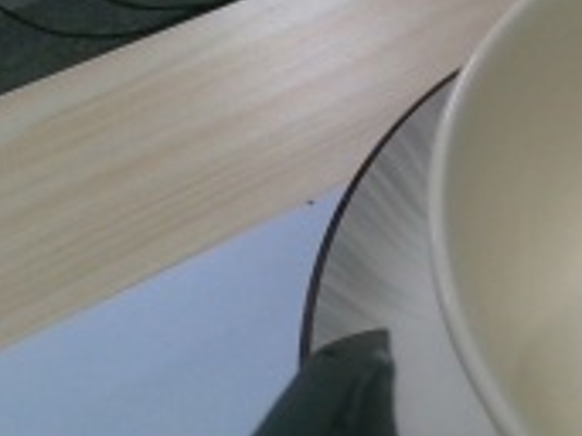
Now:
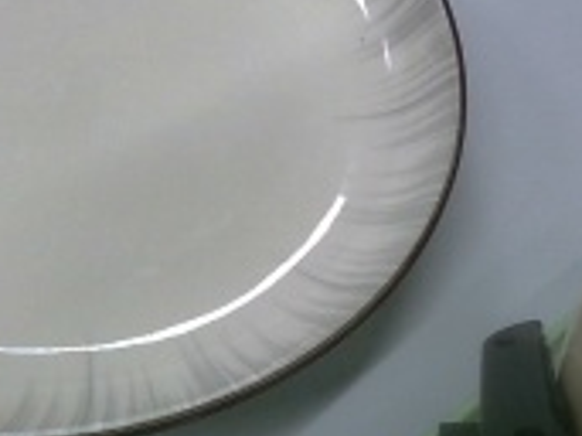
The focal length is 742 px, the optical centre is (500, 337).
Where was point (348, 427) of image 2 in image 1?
out of view
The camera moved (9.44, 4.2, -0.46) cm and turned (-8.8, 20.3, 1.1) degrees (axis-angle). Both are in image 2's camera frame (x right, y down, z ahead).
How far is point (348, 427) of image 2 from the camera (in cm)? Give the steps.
In image 1: out of view, so can't triangulate
Depth by eye ≈ 17.7 cm
